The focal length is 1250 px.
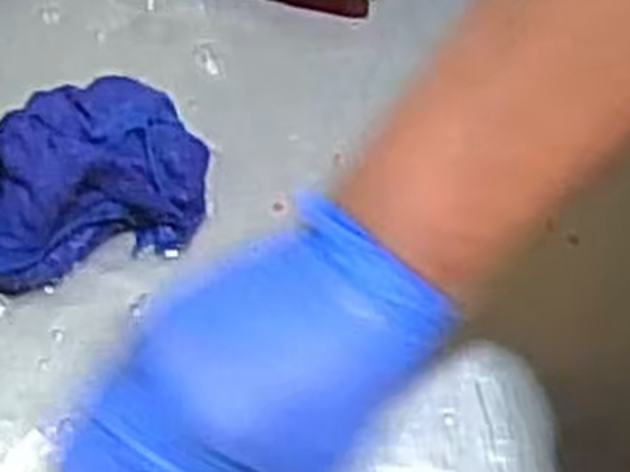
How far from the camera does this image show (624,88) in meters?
0.328

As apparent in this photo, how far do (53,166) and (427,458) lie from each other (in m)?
0.164

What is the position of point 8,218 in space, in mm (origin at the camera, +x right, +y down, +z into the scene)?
(-107, -7, 429)

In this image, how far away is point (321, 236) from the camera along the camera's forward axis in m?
0.365

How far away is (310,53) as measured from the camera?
1.770 ft

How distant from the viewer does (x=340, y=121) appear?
516mm

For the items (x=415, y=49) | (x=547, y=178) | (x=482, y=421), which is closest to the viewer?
(x=547, y=178)

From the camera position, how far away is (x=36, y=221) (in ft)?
1.410

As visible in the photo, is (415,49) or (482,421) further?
(415,49)

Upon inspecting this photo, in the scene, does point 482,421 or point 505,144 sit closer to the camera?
point 505,144

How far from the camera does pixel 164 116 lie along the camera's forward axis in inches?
18.33

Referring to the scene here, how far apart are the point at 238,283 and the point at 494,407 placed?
122mm

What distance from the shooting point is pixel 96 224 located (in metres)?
0.456

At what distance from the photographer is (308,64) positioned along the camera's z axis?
53.5cm

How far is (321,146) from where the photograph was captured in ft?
1.664

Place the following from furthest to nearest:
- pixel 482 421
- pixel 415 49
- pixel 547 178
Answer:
pixel 415 49 > pixel 482 421 > pixel 547 178

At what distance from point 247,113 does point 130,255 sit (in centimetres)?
8.6

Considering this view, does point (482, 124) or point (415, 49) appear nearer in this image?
point (482, 124)

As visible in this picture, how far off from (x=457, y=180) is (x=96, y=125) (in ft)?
0.502

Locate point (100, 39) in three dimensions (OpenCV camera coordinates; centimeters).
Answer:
(-9.0, -8.3, 52.7)

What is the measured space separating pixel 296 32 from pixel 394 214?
20.7cm

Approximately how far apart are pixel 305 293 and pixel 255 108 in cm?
17.2

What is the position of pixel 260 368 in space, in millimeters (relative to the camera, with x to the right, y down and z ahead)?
(-15, 37, 350)
